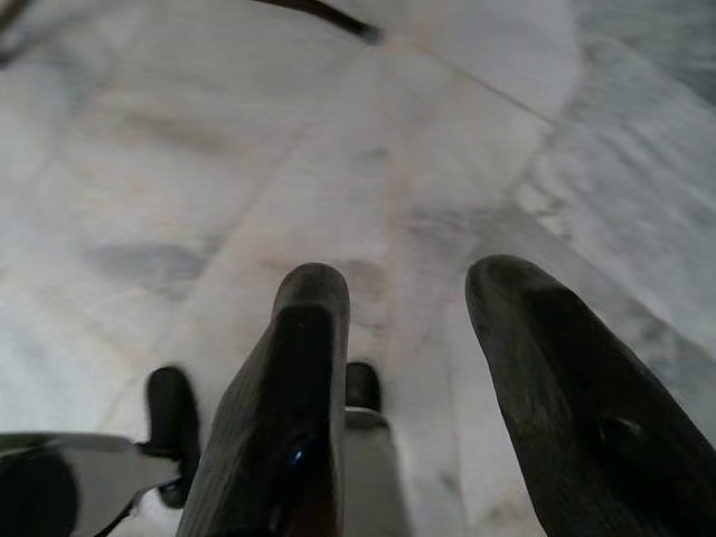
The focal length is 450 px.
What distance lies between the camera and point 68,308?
68.3 centimetres

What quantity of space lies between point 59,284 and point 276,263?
33.8cm

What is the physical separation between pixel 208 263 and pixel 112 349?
192mm

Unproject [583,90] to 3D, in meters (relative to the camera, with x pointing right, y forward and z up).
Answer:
(0.337, 0.681, 0.264)

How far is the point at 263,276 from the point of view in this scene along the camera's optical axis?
2.176 ft

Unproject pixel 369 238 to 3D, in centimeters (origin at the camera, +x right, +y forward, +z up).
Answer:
(1.5, 66.3, 3.8)

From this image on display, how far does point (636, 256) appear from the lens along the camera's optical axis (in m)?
0.652

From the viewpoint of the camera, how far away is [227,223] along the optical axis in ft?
2.220

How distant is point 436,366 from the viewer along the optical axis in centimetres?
63.8

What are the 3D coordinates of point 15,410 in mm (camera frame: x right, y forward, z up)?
(-512, 674, -215)

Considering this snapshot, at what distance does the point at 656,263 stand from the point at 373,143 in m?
0.444

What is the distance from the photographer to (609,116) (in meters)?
0.674

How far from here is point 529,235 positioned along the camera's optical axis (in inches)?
25.92

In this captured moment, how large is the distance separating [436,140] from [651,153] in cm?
31.5

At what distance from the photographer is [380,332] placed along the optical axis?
0.649 metres

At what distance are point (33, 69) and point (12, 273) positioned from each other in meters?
0.377

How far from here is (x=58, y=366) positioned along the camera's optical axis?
2.214ft

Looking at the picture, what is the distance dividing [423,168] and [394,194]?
2.28 inches
